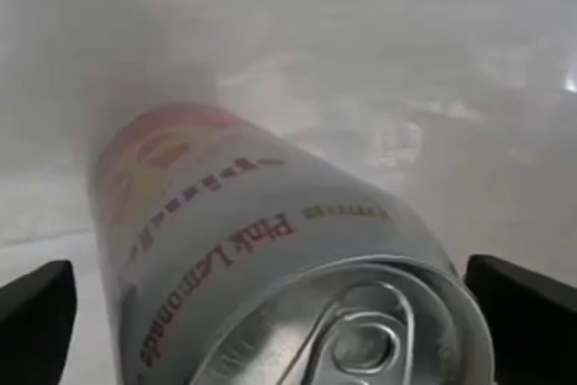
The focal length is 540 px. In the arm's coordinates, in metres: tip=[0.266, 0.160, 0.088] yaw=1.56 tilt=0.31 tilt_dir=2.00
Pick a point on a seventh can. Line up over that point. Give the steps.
Seventh can: pixel (263, 342)
Going straight down, the gripper lands at: (266, 292)
Offset right in the image ≈ -0.010 m
Offset up in the image ≈ 0.003 m
Image right, in the arm's axes = (cos(yaw), sin(yaw)) = (cos(1.56), sin(1.56)) = (0.011, 1.000)
Image up, in the arm's axes = (-sin(yaw), cos(yaw)) = (-1.000, 0.011)
Move = offset right × image right + offset up × image up = -0.010 × (0.011, 1.000) + 0.003 × (-1.000, 0.011) = (-0.003, -0.010) m
Target = tip + move = (0.266, 0.160) + (-0.003, -0.010) = (0.263, 0.150) m
Length of the move = √((-0.003)² + (-0.010)²) = 0.010 m
Lined up already (within 0.02 m)? 0.010 < 0.02, so yes
